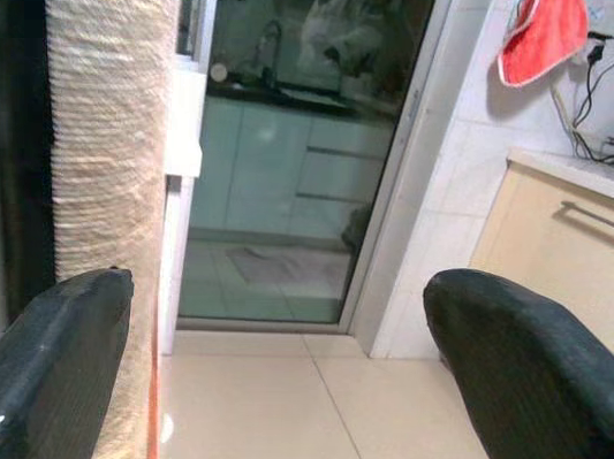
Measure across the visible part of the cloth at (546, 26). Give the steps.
Actual size ≈ 14.6 cm
Opposite edges: (516, 15), (585, 41)
Size in pixels = sqrt((585 - 516)^2 + (41 - 15)^2) = 74 px
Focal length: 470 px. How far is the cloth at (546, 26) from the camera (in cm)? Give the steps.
Distance = focal length * actual size / size in pixels = 470 * 14.6 / 74 = 92.7 cm
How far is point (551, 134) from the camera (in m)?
1.103
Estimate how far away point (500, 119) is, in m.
1.075
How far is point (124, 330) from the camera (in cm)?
10.3
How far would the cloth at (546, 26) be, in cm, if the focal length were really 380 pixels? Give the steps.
Distance = focal length * actual size / size in pixels = 380 * 14.6 / 74 = 75.0 cm
